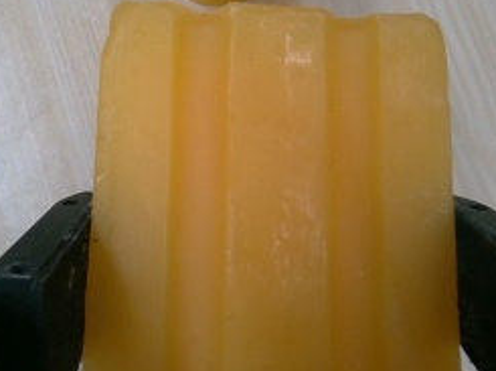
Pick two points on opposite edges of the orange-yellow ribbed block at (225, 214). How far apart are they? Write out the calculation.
Physical span ≈ 6.7 cm
Edges: (94, 214), (452, 214)
Span in the image = 452 − 94 = 358 px
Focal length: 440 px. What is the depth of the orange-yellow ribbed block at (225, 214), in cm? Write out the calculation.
Depth = focal length × physical span / span in the image = 440 × 6.7 / 358 = 8.2 cm
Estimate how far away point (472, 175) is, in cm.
18.3
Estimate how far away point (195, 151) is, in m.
0.082
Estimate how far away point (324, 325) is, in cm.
7.8
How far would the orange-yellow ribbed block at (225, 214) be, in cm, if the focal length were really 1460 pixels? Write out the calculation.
Depth = focal length × physical span / span in the image = 1460 × 6.7 / 358 = 27.3 cm
